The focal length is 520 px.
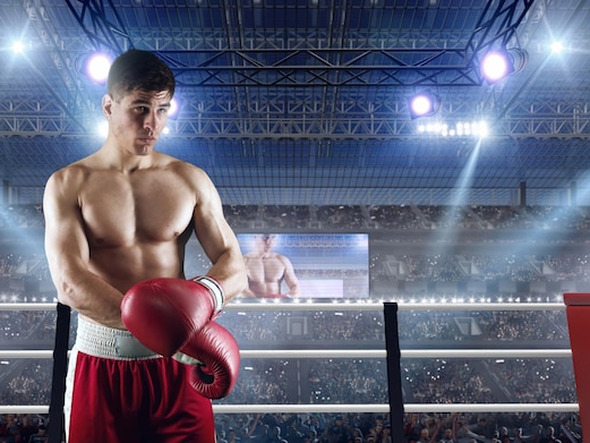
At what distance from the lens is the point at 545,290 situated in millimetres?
13812

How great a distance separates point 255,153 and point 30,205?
6.49 metres

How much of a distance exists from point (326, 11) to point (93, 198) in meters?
7.56

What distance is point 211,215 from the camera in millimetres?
1335

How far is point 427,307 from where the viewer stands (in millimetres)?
1757

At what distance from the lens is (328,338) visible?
13253 millimetres

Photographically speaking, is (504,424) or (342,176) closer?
(504,424)

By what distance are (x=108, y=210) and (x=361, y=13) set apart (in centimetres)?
768

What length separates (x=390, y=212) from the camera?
49.2 ft

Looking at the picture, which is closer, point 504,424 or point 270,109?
point 504,424

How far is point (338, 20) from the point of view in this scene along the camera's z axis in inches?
322

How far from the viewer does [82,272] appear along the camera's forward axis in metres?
1.11

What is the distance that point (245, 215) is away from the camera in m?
14.1

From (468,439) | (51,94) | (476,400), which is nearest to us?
(468,439)

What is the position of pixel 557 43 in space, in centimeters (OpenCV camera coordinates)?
(418, -283, 828)

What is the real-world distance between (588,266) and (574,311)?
14063mm

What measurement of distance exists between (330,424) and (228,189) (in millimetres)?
8950

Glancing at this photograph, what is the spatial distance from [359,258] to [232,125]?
4154 millimetres

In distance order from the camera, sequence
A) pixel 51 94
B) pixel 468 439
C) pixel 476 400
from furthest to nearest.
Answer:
pixel 476 400, pixel 51 94, pixel 468 439

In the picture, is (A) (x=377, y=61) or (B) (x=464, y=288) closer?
(A) (x=377, y=61)

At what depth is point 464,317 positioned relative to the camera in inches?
546

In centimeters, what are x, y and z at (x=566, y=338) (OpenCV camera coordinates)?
(681, 292, 1302)

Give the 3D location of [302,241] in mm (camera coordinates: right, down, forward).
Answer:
(180, 464, 11837)
